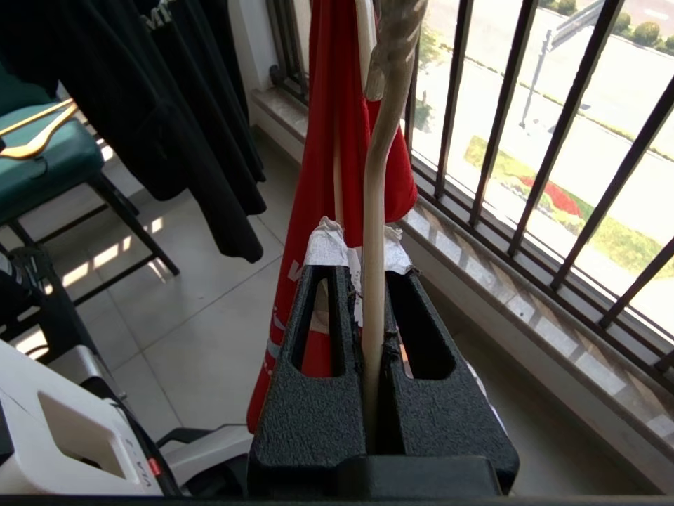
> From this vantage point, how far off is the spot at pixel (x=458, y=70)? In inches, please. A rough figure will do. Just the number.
41
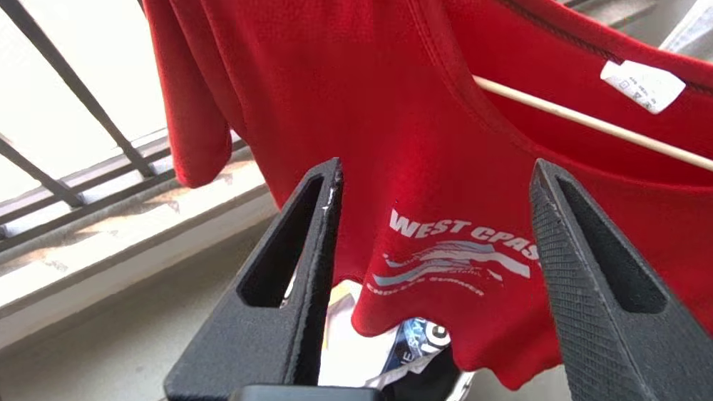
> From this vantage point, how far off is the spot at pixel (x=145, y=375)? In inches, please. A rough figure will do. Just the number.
45
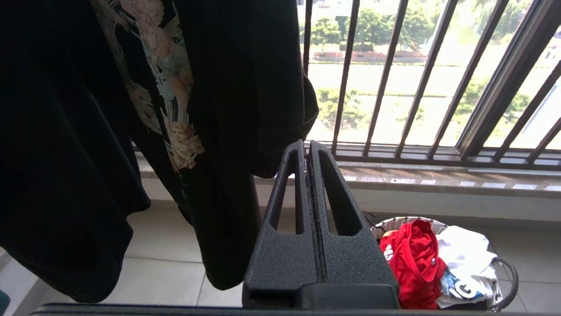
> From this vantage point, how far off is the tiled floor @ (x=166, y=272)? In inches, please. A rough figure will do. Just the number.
48
